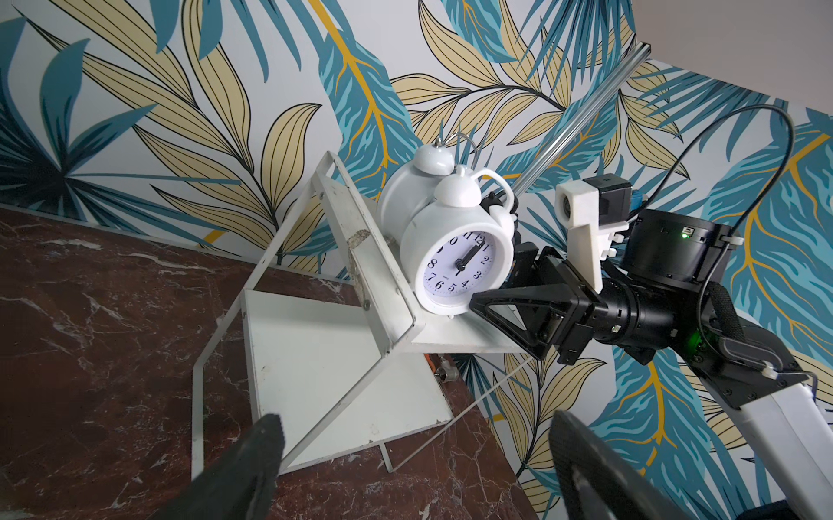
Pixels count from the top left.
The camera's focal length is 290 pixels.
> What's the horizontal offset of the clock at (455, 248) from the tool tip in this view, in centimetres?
3.2 cm to the right.
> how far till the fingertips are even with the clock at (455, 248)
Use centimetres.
14.9 cm.
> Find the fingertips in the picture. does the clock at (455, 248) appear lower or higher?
Higher.
